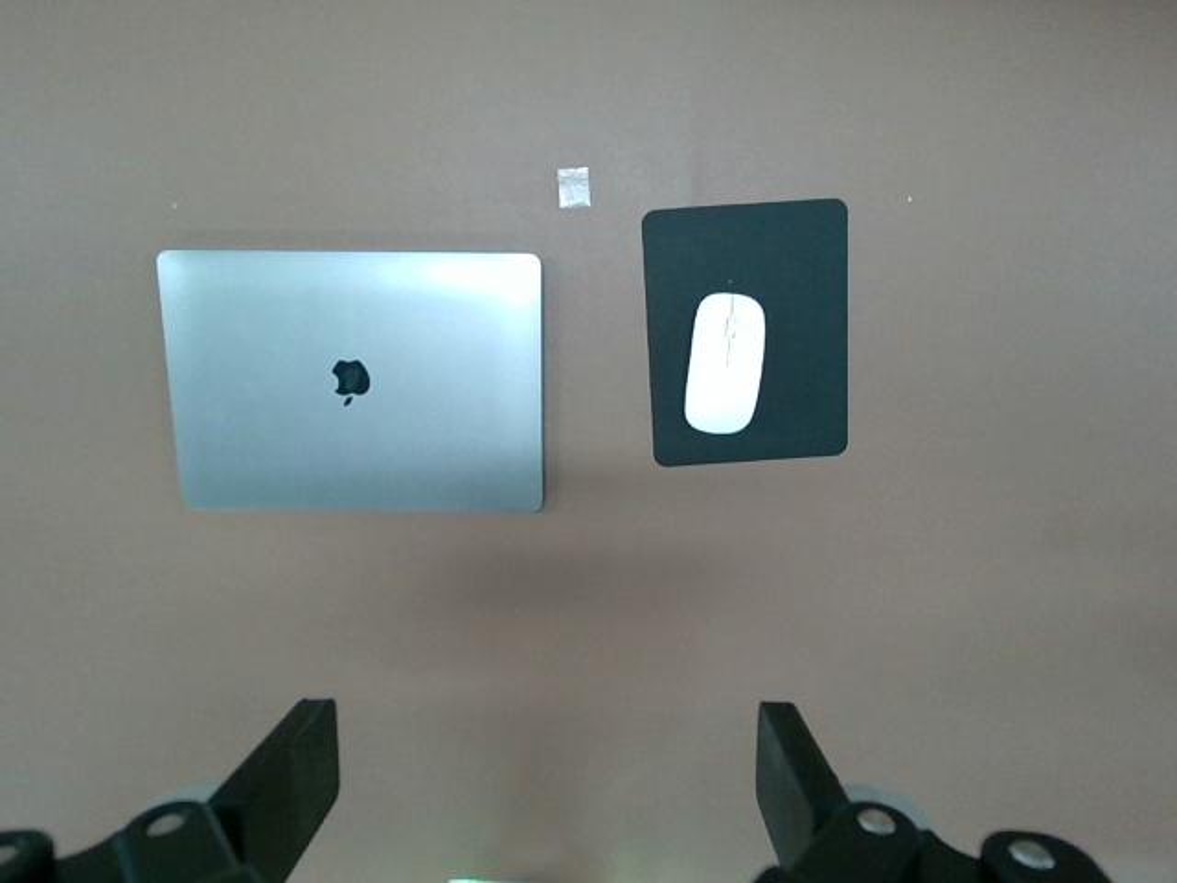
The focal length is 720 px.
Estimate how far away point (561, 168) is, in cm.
55.5
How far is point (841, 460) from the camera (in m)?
0.603
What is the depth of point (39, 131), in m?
0.549
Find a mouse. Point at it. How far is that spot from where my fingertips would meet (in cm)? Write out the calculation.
Where the fingertips would meet: at (549, 719), depth ≈ 16.4 cm
Mouse: at (725, 366), depth ≈ 58.6 cm
Ahead = object depth - fingertip depth = 58.6 - 16.4 = 42.2 cm
Right of the fingertips ≈ 11.8 cm
Down from the fingertips ≈ -13.0 cm
Total distance = sqrt(ahead^2 + right^2 + down^2) = sqrt(42.2^2 + 11.8^2 + (-13.0)^2) = 45.7 cm
